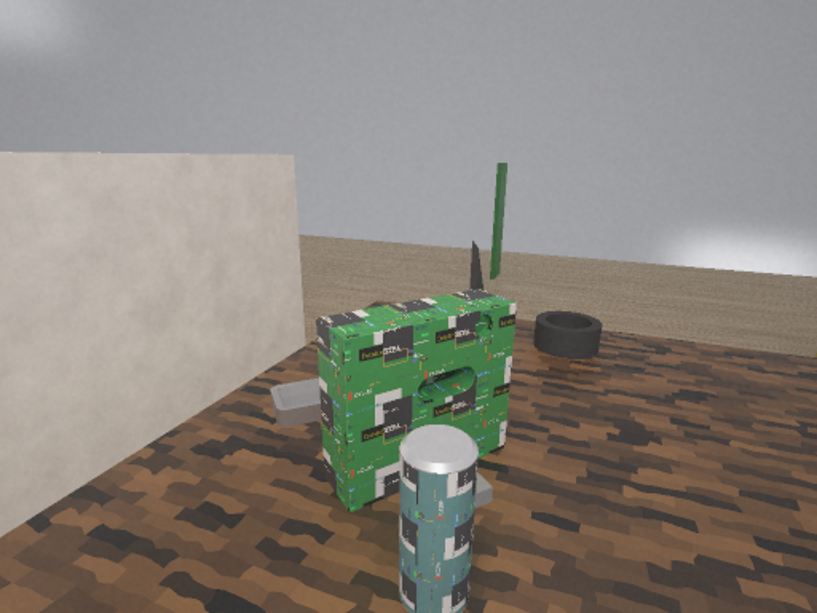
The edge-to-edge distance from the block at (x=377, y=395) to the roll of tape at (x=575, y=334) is 266 mm.
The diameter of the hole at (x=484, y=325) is 23 mm.
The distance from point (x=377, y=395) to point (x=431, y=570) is 148 mm.
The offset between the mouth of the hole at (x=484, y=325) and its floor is 10 mm.
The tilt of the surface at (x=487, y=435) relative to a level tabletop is 90°.
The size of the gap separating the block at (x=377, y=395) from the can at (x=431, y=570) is 83 mm.
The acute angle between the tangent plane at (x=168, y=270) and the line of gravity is 0°.
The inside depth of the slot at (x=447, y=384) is 33 mm.
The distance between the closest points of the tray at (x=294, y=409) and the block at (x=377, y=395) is 101 mm.
